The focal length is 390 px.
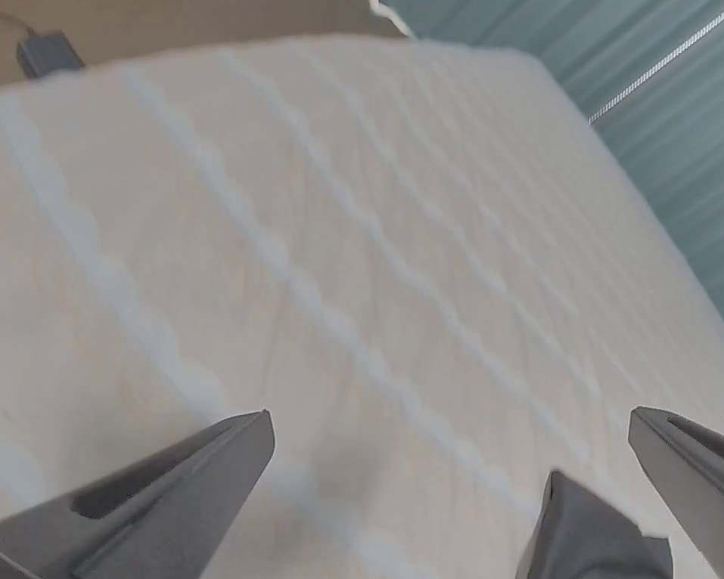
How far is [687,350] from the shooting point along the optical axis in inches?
23.69

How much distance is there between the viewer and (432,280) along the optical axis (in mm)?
272

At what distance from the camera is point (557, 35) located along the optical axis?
1.172m

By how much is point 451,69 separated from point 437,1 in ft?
4.040

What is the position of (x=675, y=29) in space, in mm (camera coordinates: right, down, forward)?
(1101, -928, 918)

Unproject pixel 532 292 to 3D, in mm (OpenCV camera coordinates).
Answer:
(159, 6, 347)

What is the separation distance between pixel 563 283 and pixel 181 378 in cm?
37.8

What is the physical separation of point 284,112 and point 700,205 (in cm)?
172.1

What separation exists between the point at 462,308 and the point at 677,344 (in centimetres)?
58.2

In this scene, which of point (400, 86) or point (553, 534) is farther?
point (400, 86)

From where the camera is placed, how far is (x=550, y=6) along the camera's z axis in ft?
3.699

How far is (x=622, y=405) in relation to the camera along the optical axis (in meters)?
0.355

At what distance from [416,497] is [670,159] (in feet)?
5.416

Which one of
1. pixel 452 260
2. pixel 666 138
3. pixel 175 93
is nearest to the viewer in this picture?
pixel 175 93

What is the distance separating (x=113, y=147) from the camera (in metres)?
0.177

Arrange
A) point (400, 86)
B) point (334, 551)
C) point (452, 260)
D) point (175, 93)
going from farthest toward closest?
1. point (400, 86)
2. point (452, 260)
3. point (175, 93)
4. point (334, 551)

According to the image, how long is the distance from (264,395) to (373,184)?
0.551 feet

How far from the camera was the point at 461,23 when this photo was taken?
4.427 ft

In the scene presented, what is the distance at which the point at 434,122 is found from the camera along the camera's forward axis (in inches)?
15.03

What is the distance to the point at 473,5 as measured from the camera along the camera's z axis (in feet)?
4.199

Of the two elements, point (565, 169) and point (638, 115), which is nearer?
point (565, 169)

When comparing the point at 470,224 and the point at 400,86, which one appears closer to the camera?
the point at 470,224

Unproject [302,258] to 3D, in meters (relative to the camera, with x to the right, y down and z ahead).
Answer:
(-0.033, -0.017, 0.219)
